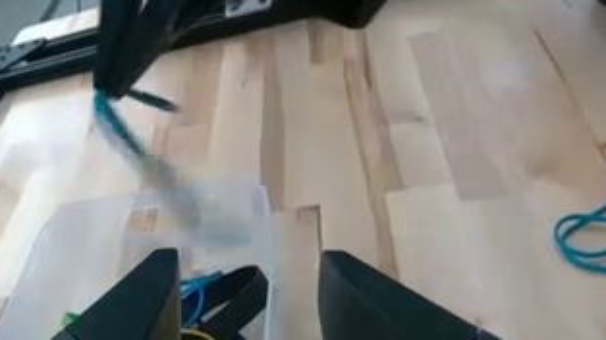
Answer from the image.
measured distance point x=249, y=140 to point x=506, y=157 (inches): 7.5
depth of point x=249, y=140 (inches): 20.1
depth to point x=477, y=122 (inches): 18.4
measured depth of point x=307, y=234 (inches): 16.4
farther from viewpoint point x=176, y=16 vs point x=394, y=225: point x=394, y=225
